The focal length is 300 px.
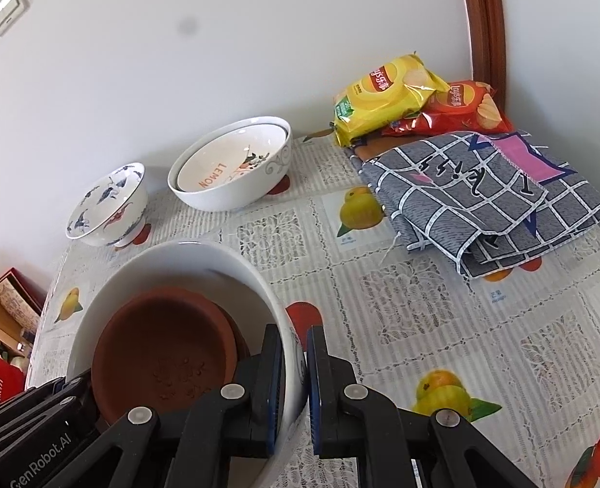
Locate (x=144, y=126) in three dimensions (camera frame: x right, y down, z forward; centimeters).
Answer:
(-27.8, -21.6, 45.8)

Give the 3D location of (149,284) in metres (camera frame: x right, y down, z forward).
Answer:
(-0.076, 0.020, 0.137)

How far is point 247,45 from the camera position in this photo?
408mm

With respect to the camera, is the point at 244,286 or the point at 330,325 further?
the point at 330,325

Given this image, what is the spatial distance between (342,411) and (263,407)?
2.2cm

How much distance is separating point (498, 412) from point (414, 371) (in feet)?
0.277

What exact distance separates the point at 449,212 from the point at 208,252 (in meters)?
0.209

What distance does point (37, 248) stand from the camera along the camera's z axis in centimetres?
55.5

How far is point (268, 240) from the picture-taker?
359 millimetres

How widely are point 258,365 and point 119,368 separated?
75mm

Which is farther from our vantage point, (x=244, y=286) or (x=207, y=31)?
(x=207, y=31)

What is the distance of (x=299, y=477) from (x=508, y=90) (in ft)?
2.318

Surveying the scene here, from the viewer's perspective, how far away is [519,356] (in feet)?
0.633

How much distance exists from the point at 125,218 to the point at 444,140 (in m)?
0.455

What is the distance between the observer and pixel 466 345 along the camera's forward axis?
0.217 m

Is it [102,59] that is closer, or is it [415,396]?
[415,396]

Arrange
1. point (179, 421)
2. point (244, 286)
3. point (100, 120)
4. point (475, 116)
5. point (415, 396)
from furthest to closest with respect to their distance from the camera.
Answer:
1. point (100, 120)
2. point (475, 116)
3. point (415, 396)
4. point (244, 286)
5. point (179, 421)

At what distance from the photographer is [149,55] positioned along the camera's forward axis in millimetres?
376

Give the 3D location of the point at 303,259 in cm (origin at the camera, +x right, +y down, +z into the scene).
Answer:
(0.4, 1.7, 32.6)

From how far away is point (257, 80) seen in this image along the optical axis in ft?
1.483

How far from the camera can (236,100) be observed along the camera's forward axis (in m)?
0.469

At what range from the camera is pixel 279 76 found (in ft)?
1.492

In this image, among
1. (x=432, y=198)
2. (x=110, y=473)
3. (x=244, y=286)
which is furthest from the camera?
(x=432, y=198)
